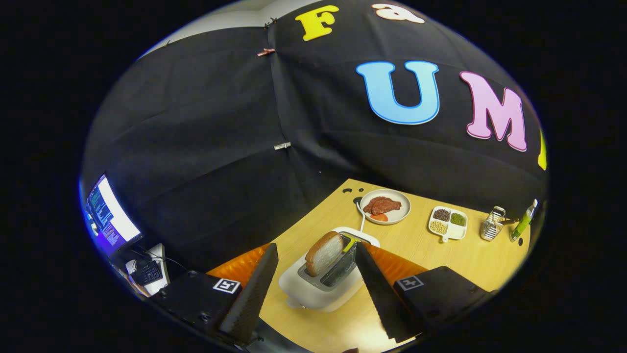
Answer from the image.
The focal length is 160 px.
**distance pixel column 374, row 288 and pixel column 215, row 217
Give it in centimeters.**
82.7 cm

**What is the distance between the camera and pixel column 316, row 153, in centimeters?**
86.9 cm

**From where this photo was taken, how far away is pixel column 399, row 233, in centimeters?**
46.5 cm

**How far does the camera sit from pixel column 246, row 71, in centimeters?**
57.4 cm

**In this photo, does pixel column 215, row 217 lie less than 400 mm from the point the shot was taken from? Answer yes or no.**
No

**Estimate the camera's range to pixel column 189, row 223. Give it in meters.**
0.581 m

